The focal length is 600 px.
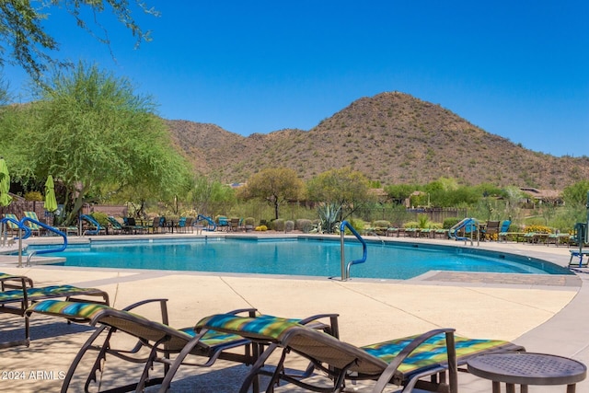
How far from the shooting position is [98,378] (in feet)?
14.2

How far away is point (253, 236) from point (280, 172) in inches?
438

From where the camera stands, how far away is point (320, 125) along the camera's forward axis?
74.9m

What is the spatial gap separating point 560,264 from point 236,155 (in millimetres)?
67000

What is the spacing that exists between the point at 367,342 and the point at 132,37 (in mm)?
4688

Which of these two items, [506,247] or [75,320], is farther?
[506,247]

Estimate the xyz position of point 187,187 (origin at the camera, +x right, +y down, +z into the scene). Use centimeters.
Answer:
(-623, -53, 3512)

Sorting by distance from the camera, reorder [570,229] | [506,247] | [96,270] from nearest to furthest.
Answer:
[96,270] < [506,247] < [570,229]

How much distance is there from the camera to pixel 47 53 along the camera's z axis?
7641 mm

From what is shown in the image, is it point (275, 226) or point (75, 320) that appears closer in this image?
point (75, 320)

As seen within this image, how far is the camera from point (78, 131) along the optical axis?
25.7m

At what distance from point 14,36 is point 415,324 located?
577cm

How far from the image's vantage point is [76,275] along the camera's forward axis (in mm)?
10812

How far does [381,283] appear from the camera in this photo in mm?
9797

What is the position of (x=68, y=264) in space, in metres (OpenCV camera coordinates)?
(-6.25, 1.88, 16.73)

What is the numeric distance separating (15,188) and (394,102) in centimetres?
5384

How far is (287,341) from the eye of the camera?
286 cm

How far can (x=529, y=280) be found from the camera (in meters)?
10.2

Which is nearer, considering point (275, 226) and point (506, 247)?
point (506, 247)

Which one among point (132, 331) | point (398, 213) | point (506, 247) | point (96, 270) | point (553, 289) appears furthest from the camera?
point (398, 213)

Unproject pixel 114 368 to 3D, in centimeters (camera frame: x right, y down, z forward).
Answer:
(-137, 131, 461)

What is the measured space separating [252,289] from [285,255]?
10.1 meters

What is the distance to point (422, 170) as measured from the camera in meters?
62.4
